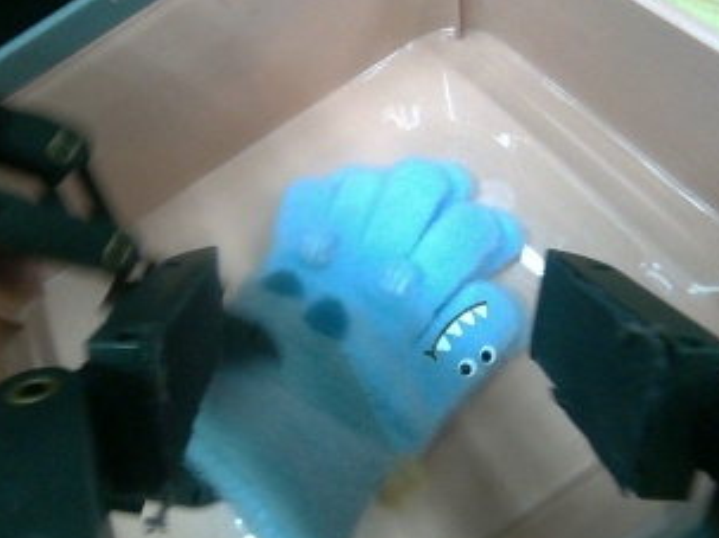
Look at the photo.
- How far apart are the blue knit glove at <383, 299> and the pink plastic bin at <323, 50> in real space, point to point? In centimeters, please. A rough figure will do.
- Best guess: 11 centimeters.
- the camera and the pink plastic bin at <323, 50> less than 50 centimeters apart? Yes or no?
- Yes
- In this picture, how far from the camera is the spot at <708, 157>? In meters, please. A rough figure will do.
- Looks like 0.17 meters.
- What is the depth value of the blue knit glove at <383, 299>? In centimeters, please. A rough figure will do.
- Roughly 16 centimeters from the viewpoint.
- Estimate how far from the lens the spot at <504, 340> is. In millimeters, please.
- Approximately 155 millimeters.
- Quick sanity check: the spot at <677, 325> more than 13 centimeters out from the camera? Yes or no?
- No
